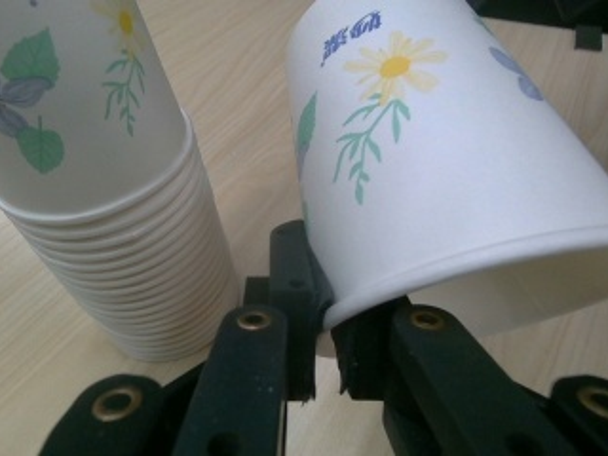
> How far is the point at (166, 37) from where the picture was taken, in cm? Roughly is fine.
Approximately 44 centimeters.
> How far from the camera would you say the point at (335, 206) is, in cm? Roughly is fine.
Maybe 9 centimeters.
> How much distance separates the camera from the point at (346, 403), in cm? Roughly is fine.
Estimated at 18 centimeters.
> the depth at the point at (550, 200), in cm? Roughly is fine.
It's roughly 7 centimeters from the lens.
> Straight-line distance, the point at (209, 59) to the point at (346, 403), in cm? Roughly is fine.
Roughly 34 centimeters in a straight line.
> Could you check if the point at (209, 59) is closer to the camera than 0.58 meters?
Yep.
